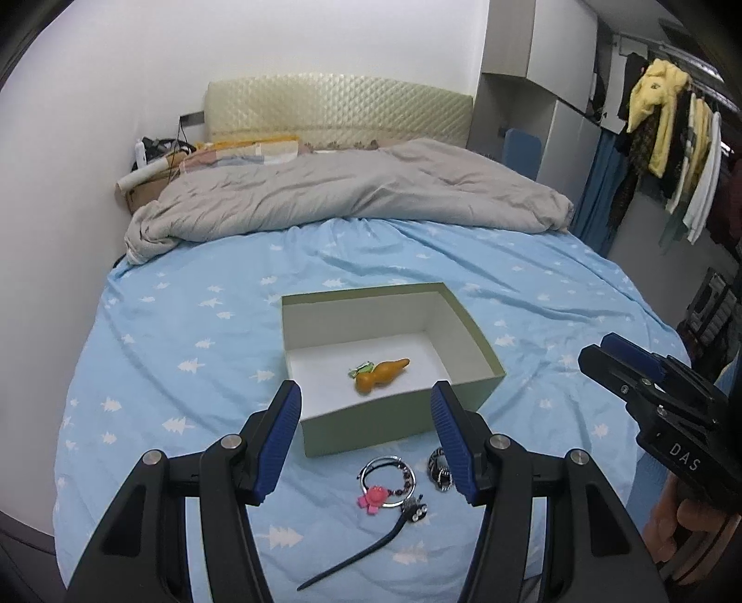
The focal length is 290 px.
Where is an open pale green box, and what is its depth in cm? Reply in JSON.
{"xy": [399, 425], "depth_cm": 30.9}
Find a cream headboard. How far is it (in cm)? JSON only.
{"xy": [339, 109], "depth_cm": 142.7}
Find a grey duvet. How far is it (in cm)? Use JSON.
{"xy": [353, 190], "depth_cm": 75.0}
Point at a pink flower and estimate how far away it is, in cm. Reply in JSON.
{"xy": [376, 497], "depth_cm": 27.3}
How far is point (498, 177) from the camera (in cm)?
104.4
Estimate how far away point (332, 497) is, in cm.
27.7
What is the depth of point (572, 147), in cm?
146.6
